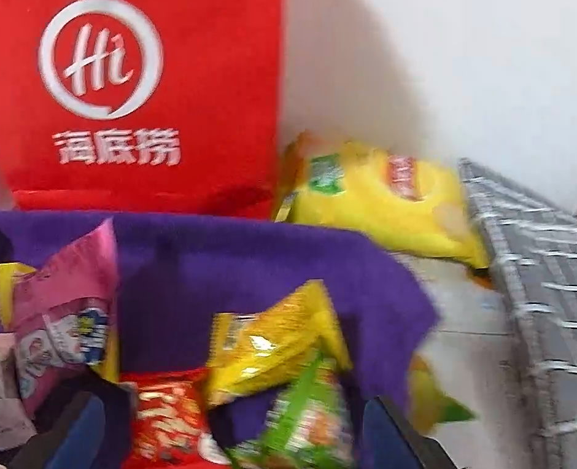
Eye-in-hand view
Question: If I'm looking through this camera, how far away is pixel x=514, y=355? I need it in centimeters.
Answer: 25.3cm

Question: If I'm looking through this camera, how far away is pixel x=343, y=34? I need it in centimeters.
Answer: 31.2cm

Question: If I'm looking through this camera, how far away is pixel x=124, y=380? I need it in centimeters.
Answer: 18.9cm

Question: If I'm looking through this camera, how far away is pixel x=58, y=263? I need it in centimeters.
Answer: 18.6cm

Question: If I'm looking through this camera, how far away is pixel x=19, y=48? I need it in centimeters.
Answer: 18.0cm

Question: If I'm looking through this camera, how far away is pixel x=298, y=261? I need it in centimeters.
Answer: 27.4cm

